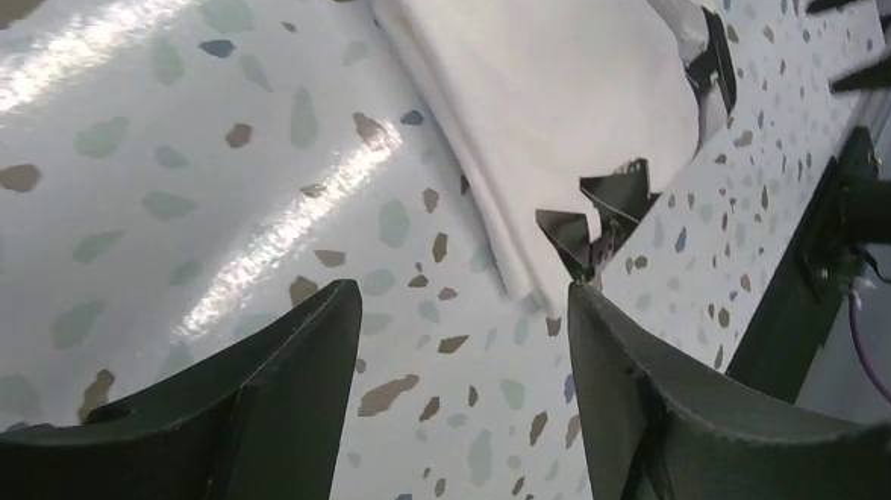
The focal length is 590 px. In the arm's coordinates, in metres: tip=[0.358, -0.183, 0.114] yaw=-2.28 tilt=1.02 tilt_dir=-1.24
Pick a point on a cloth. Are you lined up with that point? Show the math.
Cloth: pixel (543, 64)
Spot straight below the gripper: (296, 252)
Offset right in the image: about 0.108 m
Offset up in the image: about 0.083 m
Image right, in the arm's axes = (cos(yaw), sin(yaw)) = (cos(-2.28), sin(-2.28)) = (-0.651, -0.759)
Image up, in the arm's axes = (-sin(yaw), cos(yaw)) = (0.759, -0.651)
Move = offset right * image right + offset up * image up = 0.108 * (-0.651, -0.759) + 0.083 * (0.759, -0.651) = (-0.007, -0.136) m
Goal = tip + move = (0.358, -0.183) + (-0.007, -0.136) = (0.351, -0.319) m
Length of the move = sqrt((-0.007)^2 + (-0.136)^2) = 0.136 m
Lined up (within 0.02 m)? 0.136 >= 0.02, so no
